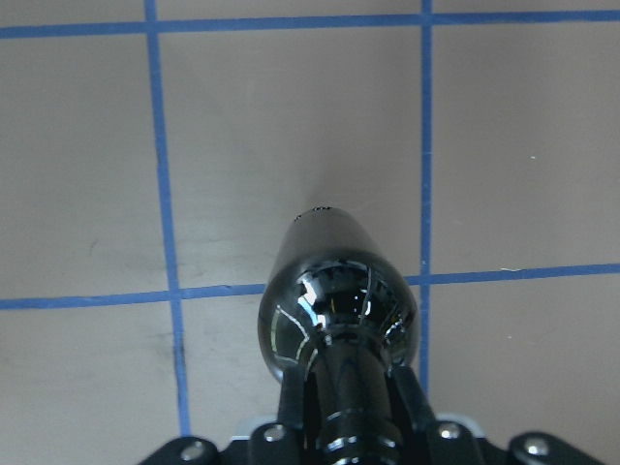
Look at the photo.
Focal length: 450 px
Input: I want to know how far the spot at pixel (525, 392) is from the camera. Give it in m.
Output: The depth is 0.464 m.
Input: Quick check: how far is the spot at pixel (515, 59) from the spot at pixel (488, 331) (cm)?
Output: Just about 26.1 cm.
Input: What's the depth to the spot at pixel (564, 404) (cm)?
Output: Its depth is about 46.9 cm.
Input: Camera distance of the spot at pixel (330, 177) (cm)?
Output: The spot at pixel (330, 177) sits about 41.5 cm away.
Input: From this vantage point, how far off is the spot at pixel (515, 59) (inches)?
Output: That's 16.1 in.
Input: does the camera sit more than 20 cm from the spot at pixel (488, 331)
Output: Yes.
